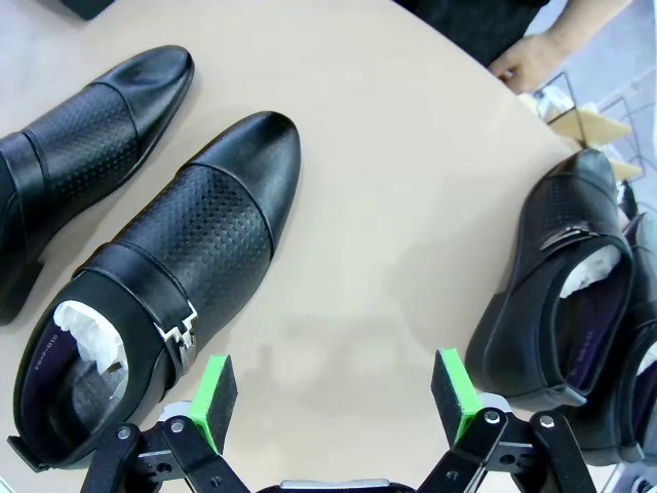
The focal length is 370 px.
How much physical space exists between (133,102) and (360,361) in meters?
0.244

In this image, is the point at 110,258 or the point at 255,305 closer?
the point at 110,258

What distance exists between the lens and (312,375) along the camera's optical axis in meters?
0.252

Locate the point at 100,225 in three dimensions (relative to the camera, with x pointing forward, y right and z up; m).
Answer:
(0.244, -0.172, 0.020)

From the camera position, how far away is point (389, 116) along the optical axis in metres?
0.293

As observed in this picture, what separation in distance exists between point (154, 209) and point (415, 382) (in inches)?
8.50

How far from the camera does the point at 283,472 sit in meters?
0.237

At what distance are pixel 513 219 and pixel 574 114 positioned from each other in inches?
47.06

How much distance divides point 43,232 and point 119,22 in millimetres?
234

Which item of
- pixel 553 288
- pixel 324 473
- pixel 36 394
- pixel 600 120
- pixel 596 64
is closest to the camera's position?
pixel 36 394

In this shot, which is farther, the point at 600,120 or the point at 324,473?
the point at 600,120

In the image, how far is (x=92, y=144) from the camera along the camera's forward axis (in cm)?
19.5

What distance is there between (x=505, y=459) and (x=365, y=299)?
0.607ft

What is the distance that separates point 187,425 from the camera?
88 mm

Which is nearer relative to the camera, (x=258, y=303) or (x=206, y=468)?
(x=206, y=468)

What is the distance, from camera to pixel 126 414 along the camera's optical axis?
0.162 metres

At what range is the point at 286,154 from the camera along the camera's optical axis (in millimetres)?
249

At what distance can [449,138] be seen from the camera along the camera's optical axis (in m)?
0.299

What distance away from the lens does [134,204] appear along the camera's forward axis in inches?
9.88

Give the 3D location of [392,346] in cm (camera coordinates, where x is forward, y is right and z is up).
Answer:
(26.4, 4.7, -6.9)

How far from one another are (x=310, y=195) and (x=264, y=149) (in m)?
0.052

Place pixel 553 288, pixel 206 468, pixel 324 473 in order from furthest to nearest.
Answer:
1. pixel 324 473
2. pixel 553 288
3. pixel 206 468

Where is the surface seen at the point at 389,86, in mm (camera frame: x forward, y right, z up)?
(299, 53, 143)
